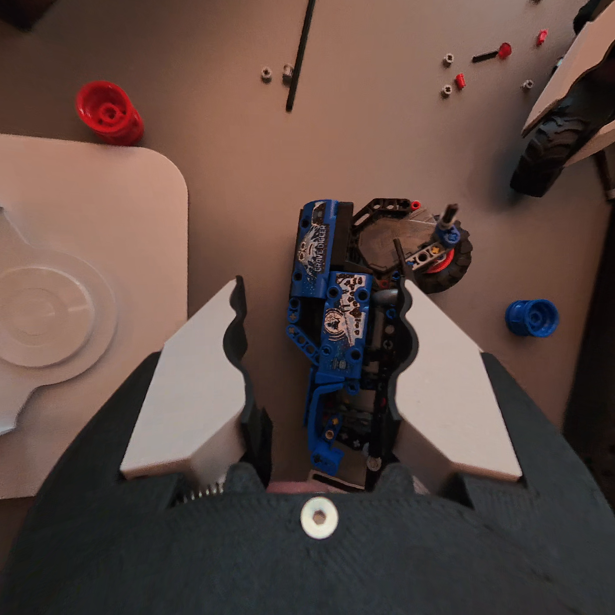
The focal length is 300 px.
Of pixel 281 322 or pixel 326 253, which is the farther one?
pixel 281 322

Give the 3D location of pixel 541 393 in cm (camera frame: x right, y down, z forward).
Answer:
(20.3, 7.5, 24.5)

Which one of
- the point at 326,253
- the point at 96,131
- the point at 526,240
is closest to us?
the point at 326,253

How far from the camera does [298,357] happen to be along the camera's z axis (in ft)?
0.726

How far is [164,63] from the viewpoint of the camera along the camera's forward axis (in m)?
0.216

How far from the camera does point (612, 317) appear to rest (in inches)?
9.40

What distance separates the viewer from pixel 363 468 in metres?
0.224

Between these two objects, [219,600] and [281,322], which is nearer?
[219,600]

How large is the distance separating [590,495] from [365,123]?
25.5 cm

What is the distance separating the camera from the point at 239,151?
22.1cm

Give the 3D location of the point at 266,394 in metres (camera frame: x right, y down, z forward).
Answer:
(-0.029, 0.064, 0.218)

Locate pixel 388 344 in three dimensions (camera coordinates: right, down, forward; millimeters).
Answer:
(44, 20, 156)

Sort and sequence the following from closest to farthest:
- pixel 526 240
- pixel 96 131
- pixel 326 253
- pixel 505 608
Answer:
pixel 505 608 < pixel 326 253 < pixel 96 131 < pixel 526 240

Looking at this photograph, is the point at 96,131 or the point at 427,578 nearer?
the point at 427,578

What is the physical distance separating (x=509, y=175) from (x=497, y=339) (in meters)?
0.141

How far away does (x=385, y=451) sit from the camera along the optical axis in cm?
14.9

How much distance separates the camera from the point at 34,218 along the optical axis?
0.200 metres

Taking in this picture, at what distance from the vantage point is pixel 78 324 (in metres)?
0.194

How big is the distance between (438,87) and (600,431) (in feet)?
1.023

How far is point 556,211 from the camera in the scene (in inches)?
9.96

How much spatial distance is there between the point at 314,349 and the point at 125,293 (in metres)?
0.134

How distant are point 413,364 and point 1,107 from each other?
0.293 m

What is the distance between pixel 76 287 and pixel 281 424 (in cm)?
16.2
